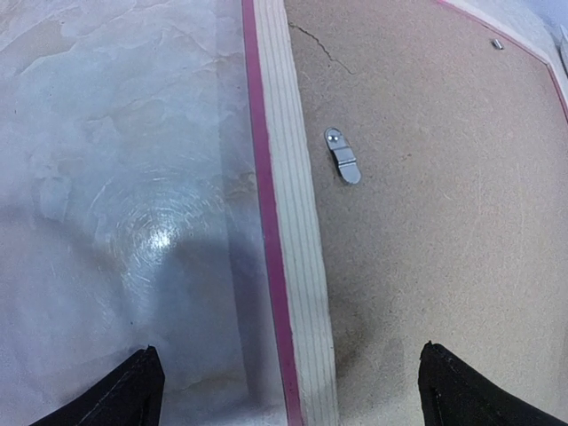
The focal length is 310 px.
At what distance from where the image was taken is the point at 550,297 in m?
0.158

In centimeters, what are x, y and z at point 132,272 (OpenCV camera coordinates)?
(-5.4, 2.1, 10.0)

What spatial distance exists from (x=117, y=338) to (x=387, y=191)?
118 mm

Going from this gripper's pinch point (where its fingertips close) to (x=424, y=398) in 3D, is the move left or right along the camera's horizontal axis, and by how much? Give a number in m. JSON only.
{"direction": "right", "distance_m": 0.047}

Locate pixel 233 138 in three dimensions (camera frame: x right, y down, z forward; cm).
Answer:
(-2.0, -3.0, 12.0)

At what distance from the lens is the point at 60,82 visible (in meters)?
0.101

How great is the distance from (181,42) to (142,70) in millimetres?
23

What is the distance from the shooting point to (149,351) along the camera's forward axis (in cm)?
9.4

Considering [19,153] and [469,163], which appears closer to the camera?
[19,153]

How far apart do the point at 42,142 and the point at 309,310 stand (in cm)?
11.9

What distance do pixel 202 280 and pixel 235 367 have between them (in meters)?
0.035

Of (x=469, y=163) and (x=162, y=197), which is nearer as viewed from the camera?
(x=162, y=197)

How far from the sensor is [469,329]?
128 millimetres

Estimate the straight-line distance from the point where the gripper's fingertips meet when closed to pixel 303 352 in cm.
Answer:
0.8

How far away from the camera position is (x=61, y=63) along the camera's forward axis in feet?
0.333

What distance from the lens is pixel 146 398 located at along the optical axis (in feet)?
0.278

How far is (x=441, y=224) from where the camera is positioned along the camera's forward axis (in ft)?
0.426

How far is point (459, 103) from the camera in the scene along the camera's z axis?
14.9 centimetres

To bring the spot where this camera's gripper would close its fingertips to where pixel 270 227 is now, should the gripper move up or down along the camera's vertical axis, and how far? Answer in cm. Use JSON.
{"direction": "up", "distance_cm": 4.6}

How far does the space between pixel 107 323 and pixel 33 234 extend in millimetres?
44

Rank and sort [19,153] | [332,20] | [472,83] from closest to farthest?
[19,153]
[332,20]
[472,83]

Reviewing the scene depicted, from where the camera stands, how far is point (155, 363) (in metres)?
0.096

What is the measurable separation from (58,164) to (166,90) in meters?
0.052

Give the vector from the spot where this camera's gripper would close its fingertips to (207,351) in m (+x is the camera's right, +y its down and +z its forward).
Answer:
(-0.029, -0.001, 0.009)

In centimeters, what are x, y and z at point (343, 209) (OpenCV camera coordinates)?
(2.2, -0.2, 11.5)

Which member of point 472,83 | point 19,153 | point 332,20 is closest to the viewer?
point 19,153
